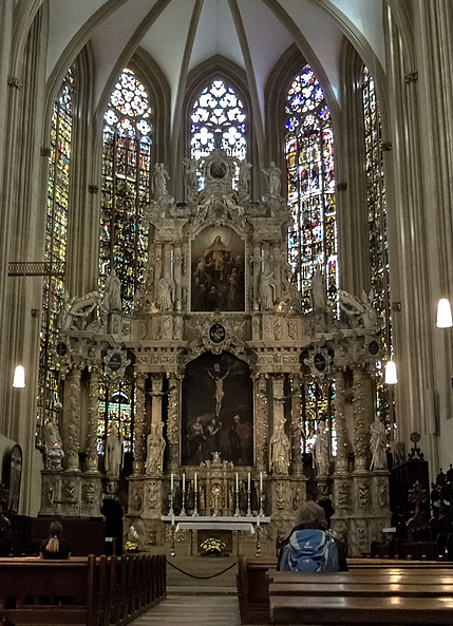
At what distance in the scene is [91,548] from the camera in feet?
47.1

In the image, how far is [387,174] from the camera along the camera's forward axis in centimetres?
2365

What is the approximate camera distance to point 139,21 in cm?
2784

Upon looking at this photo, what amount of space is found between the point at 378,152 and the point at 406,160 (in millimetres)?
4183

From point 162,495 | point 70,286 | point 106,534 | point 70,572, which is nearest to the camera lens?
point 70,572

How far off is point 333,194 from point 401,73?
18.9ft

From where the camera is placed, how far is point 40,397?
23.3 meters

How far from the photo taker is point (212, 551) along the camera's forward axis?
2053cm

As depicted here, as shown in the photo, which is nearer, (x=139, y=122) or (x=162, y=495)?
(x=162, y=495)

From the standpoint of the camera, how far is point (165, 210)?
2443 centimetres

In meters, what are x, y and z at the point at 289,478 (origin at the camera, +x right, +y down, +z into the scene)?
(1.56, 4.08, 21.72)

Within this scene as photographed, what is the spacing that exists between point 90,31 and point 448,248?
14.0 metres

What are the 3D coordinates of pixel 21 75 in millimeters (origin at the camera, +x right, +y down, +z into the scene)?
(-5301, -6145, 22815)

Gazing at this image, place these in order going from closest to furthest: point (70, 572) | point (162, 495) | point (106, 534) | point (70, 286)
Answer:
1. point (70, 572)
2. point (106, 534)
3. point (162, 495)
4. point (70, 286)

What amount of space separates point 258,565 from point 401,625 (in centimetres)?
780

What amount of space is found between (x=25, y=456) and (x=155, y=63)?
1484cm

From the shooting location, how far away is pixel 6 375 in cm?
2082

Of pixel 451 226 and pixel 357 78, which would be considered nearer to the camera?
pixel 451 226

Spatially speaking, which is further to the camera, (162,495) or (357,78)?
(357,78)

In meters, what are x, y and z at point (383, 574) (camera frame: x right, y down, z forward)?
(0.75, 1.25, 4.21)

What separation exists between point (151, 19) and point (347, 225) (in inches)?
353

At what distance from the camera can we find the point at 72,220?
26853 mm

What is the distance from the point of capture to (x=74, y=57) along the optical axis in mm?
25645
